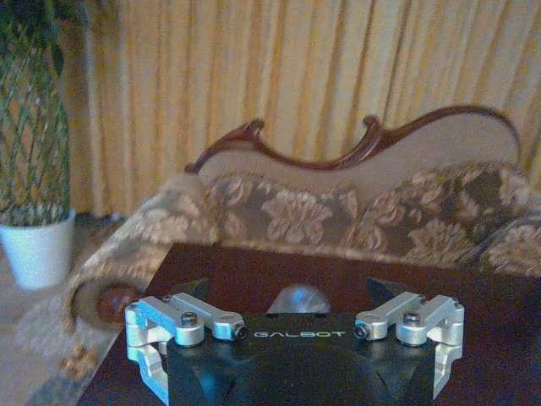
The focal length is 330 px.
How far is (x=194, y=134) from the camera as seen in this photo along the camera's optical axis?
7.148 ft

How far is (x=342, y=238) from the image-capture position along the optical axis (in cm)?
151.2

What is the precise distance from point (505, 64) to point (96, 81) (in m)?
2.515

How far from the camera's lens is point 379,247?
4.841 feet

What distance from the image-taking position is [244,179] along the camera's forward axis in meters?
1.452

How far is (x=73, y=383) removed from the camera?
3.846 feet

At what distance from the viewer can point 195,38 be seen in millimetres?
1970

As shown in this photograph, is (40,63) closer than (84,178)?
Yes

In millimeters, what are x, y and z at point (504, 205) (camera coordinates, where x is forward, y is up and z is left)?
(1438, 5, -1011)

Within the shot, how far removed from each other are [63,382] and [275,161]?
4.087ft

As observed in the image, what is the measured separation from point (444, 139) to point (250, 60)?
3.871 feet

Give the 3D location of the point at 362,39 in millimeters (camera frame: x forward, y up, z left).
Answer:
(1939, 983, -528)

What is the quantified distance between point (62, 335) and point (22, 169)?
2.799 ft

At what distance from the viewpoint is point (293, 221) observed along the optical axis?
4.791ft

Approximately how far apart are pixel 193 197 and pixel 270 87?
1.016 m

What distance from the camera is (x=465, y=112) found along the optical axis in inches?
63.64

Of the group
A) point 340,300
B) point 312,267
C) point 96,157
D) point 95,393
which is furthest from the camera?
point 96,157

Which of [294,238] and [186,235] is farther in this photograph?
[294,238]

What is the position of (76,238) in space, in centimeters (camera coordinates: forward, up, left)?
(208.7, -19.6, 123.4)

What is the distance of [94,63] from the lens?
6.494 ft

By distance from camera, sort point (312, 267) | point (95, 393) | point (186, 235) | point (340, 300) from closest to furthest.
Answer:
point (95, 393), point (340, 300), point (312, 267), point (186, 235)

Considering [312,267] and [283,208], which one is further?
[283,208]

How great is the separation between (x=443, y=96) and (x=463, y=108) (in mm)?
577
